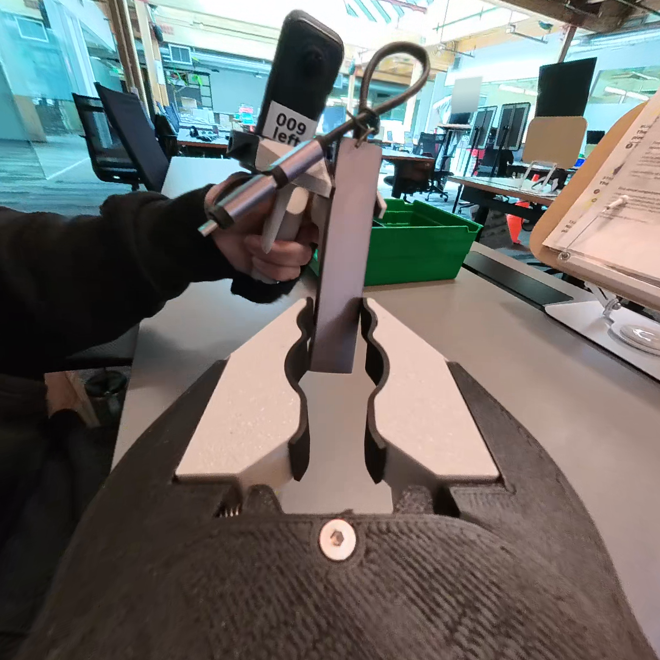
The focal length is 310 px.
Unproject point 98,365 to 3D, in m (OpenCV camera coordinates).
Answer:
(-0.266, 0.040, 0.360)

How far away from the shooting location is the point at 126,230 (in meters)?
0.251

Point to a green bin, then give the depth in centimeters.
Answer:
[418,247], 49.4 centimeters

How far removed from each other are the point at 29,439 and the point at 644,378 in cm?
63.1

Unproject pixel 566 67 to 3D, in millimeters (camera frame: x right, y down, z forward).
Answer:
(1153, -1274, 1433)

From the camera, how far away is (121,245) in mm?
252

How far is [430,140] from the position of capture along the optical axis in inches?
157.79

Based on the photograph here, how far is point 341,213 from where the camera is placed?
0.133 m

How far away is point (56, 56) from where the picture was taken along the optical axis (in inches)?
178.91

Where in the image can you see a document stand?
(623, 199)

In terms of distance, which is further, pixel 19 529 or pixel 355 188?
pixel 19 529

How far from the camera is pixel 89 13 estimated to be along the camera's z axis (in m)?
4.880

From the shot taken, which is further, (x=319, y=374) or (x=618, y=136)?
(x=618, y=136)

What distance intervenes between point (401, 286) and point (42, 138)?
6199 millimetres

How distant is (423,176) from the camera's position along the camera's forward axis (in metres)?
3.646

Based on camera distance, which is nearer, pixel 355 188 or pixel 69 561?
pixel 69 561

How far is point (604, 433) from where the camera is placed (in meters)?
0.284

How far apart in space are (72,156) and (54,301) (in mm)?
6433

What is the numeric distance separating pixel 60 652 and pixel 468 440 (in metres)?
0.074
